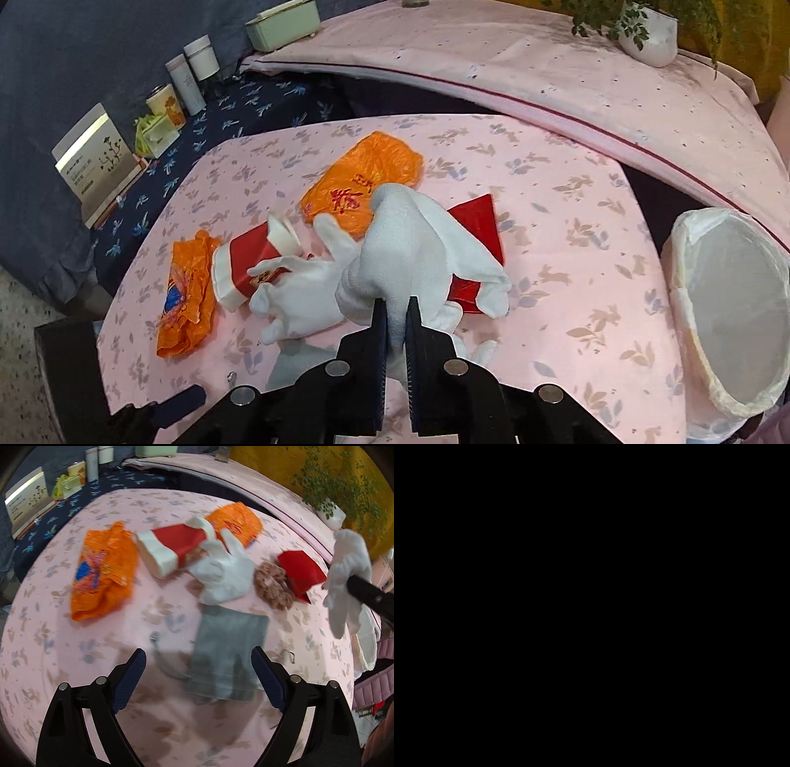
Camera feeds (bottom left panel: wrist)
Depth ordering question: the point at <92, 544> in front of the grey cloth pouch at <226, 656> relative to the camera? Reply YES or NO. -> NO
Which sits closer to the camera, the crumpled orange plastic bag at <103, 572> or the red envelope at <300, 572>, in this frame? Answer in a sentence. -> Comparing how far the crumpled orange plastic bag at <103, 572> and the red envelope at <300, 572> are from the camera, the nearer is the crumpled orange plastic bag.
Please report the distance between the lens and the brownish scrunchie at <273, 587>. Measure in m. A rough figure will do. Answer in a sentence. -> From the viewpoint of this photo, the brownish scrunchie at <273, 587> is 0.18m away.
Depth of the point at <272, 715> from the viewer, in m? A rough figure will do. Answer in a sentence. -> In this image, the depth of the point at <272, 715> is roughly 0.12m.
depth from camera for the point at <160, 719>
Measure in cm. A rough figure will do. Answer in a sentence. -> The z-distance from the camera to the point at <160, 719> is 11cm.
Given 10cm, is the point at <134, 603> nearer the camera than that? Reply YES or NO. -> NO
